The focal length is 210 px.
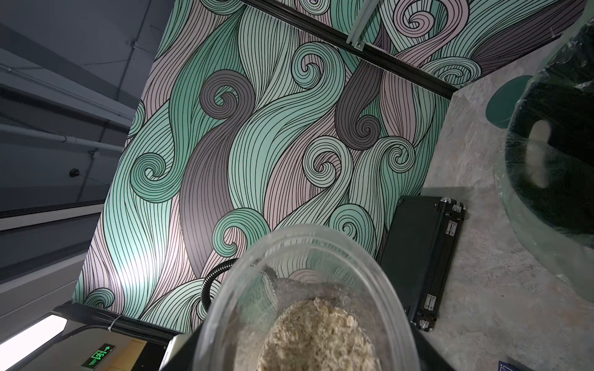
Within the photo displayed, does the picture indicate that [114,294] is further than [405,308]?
Yes

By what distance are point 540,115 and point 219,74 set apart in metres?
0.72

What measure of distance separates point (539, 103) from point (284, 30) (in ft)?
2.23

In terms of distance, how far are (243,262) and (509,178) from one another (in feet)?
0.78

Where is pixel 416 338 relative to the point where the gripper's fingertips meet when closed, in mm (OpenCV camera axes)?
(36, -4, -28)

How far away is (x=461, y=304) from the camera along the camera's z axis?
43.5 centimetres

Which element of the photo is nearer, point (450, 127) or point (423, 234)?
point (423, 234)

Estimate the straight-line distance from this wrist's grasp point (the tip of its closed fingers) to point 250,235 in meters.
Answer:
0.62

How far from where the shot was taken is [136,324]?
64.3 centimetres

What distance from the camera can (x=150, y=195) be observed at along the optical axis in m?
0.65

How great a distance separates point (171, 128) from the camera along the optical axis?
64.9cm

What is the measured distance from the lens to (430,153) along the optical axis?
2.404 feet

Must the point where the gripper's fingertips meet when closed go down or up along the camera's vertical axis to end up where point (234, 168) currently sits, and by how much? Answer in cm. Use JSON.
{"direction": "up", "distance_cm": 9.6}

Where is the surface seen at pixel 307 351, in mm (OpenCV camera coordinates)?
(2, 71, 94)

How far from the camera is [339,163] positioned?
2.298 ft

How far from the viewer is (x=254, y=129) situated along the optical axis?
2.208ft

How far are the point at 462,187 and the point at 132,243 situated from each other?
95.5 centimetres

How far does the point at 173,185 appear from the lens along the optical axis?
654 millimetres

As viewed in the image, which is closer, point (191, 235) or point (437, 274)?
point (437, 274)

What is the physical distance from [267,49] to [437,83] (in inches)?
22.48

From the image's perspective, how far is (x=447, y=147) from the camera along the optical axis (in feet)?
2.08

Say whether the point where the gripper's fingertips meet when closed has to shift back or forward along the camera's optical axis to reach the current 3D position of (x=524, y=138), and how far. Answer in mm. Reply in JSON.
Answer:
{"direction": "forward", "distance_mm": 104}

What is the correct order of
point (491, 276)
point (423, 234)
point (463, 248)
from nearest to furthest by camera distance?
point (491, 276) → point (463, 248) → point (423, 234)

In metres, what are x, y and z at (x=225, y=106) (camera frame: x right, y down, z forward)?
(-0.243, -0.228, 0.663)

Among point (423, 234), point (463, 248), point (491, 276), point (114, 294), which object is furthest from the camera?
point (114, 294)

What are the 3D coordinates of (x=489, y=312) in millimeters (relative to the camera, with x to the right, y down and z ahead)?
(345, 223, 384)

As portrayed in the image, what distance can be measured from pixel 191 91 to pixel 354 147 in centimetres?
54.8
